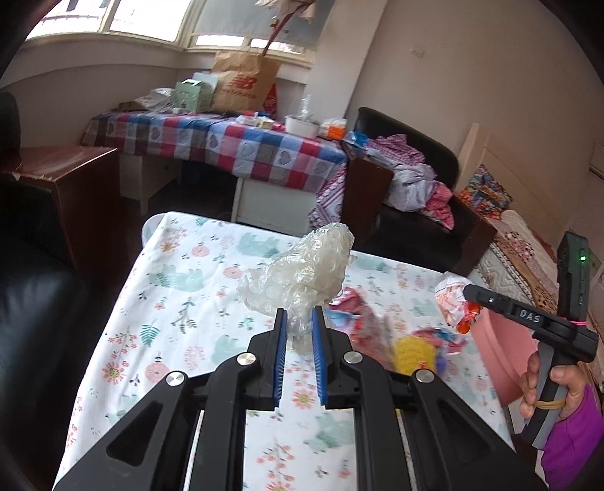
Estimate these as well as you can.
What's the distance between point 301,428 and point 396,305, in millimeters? 233 mm.
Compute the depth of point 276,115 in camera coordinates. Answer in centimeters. 138.6 cm.
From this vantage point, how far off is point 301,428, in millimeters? 163 mm.
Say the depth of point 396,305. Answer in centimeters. 32.8 cm.
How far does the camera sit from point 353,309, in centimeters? 25.9 cm.
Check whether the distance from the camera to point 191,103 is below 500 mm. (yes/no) No.
